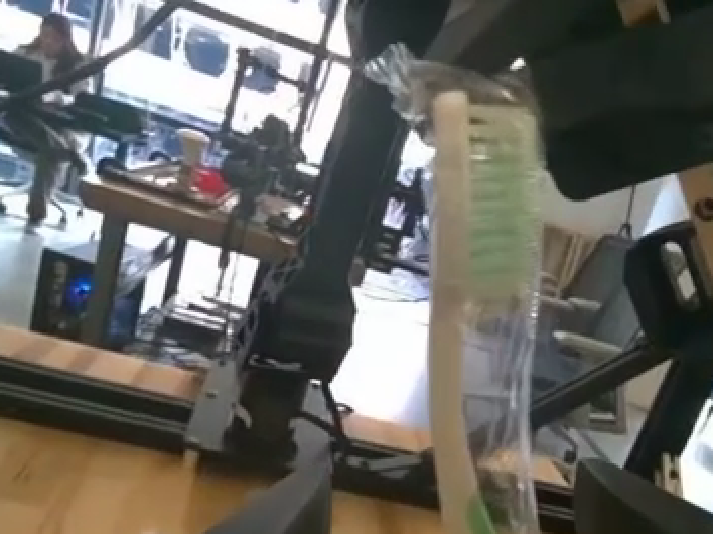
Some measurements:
- What's the planar correction from the current tool axis to the wrapped green toothbrush at [482, 379] in cm?
- right: 0.3 cm; up: 1.9 cm
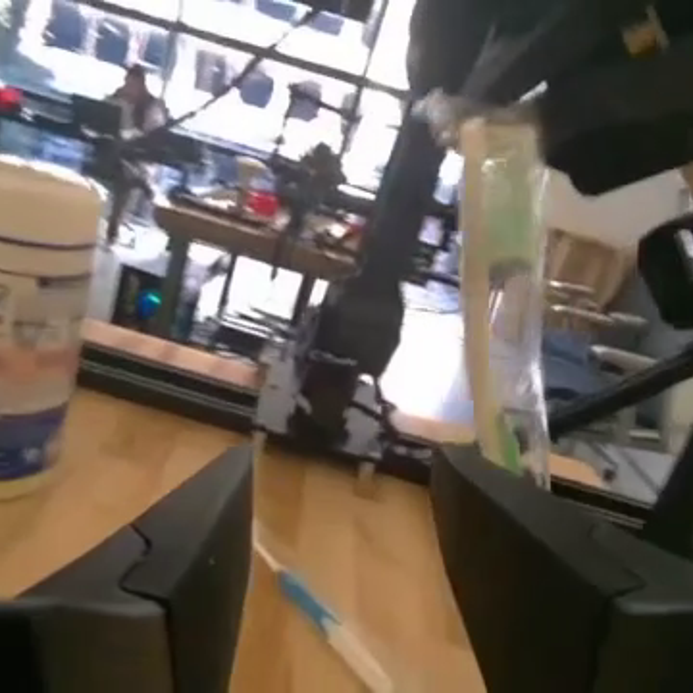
- What's the planar correction from the current tool axis to the loose wrapped toothbrush at [308, 607] in cm?
- left: 0.0 cm; down: 23.4 cm
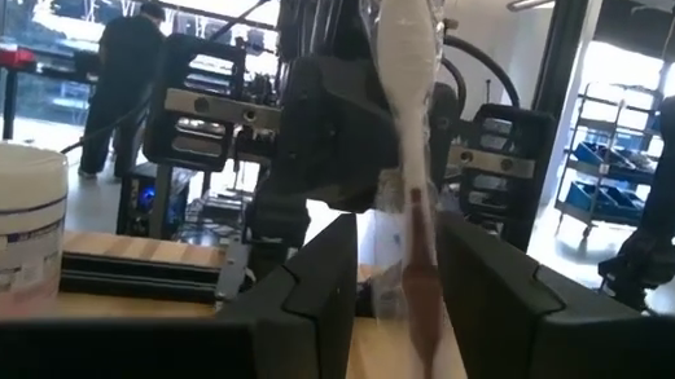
- What's the planar correction from the current tool axis to the bagged pink-white toothbrush at [407, 56] in cm?
- right: 0.2 cm; up: 4.1 cm
